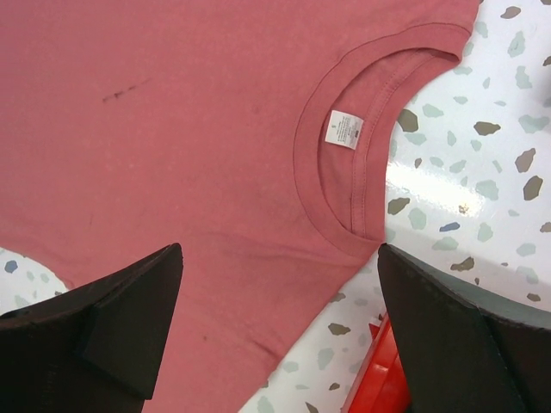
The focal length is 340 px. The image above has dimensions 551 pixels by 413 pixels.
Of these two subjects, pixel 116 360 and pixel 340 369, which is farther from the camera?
pixel 340 369

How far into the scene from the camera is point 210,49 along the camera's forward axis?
11.78 inches

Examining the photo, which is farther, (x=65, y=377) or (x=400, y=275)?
(x=400, y=275)

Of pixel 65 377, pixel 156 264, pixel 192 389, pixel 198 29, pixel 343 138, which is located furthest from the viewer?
pixel 192 389

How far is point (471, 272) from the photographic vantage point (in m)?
0.280

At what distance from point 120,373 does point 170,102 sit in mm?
265

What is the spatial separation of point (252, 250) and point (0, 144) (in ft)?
0.910

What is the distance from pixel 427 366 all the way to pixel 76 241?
0.338 metres

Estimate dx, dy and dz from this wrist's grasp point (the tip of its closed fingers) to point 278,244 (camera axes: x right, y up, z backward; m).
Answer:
(-0.002, -0.011, -0.152)

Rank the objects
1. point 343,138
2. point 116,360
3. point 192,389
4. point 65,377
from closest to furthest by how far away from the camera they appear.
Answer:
point 65,377 → point 116,360 → point 343,138 → point 192,389

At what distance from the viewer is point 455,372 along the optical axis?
8.3 cm

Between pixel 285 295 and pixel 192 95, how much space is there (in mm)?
199

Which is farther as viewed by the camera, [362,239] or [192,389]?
[192,389]

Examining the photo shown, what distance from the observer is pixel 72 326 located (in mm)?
72

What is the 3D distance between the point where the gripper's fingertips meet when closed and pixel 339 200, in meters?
0.154

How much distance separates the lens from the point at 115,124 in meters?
0.316

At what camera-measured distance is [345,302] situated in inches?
11.69

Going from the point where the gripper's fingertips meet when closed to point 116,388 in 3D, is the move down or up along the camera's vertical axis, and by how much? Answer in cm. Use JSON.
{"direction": "down", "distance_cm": 3.0}

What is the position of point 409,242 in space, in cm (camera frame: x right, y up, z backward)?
(10.7, -2.6, -28.6)

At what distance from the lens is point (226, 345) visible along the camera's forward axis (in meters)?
0.315

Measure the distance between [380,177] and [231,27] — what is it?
0.184m

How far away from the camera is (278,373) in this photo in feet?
1.017

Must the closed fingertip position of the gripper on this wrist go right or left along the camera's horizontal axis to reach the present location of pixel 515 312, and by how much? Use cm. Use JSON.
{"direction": "right", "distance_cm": 5.2}

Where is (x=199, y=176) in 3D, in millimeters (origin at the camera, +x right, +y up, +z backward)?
(-76, 32, -308)

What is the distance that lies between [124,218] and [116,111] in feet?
0.333

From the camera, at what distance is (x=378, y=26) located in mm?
278

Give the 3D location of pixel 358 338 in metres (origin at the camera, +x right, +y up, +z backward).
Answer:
(0.067, -0.112, -0.297)
